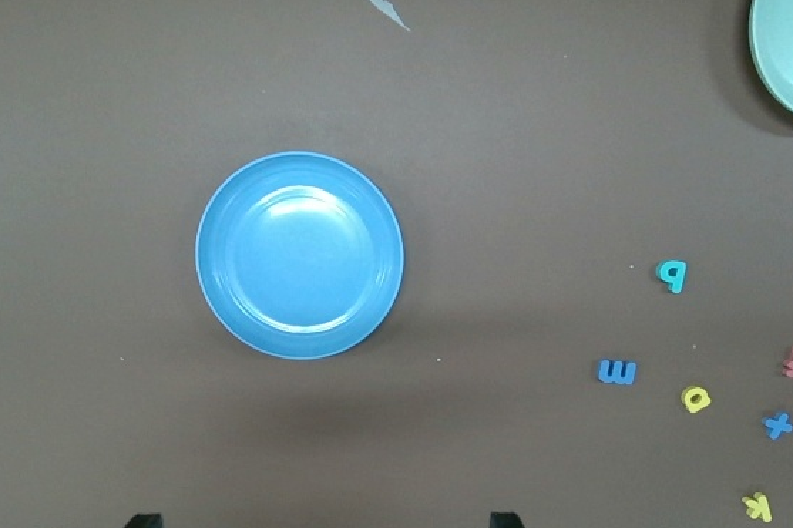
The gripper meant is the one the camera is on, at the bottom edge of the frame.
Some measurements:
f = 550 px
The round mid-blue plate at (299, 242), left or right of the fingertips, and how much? Left by 0.052m.
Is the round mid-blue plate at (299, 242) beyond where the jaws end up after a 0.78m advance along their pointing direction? No.
